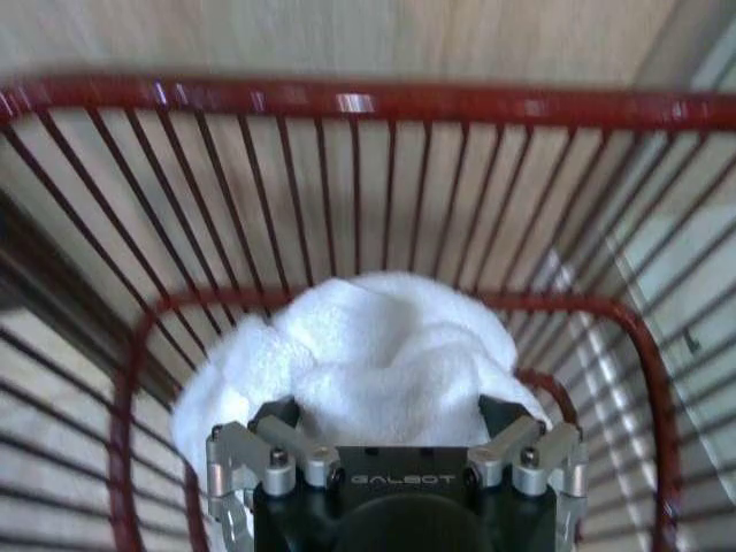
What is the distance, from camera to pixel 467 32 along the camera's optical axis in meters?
0.287

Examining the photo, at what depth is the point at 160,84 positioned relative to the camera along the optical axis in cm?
17.5

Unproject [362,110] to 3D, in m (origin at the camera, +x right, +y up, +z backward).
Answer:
(-0.005, 0.064, -0.186)

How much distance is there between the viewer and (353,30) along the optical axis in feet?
0.887

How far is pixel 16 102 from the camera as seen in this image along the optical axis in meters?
0.172

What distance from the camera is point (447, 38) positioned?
0.938 ft

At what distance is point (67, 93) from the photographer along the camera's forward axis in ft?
0.570

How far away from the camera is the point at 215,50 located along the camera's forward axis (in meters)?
0.258

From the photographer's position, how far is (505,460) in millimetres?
132

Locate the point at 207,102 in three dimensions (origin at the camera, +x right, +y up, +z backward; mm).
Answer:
(-79, 65, -179)

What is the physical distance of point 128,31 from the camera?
245 mm

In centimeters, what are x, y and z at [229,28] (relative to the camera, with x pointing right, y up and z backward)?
(-9.8, 13.1, -25.4)
